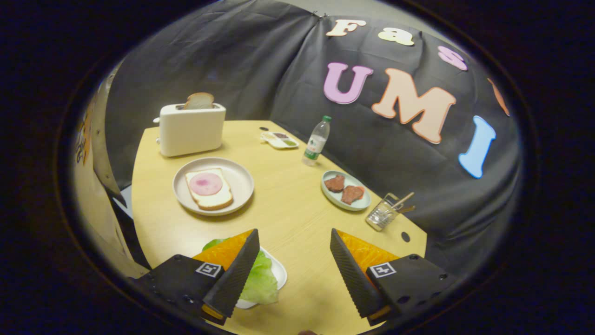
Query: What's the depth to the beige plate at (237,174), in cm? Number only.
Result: 41
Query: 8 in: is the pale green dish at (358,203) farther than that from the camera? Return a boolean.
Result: true
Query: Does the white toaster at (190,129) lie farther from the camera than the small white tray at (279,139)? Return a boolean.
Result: false
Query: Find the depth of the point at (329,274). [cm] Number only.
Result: 25
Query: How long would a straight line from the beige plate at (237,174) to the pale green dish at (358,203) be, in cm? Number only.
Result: 41
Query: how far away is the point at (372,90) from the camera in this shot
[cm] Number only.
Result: 59
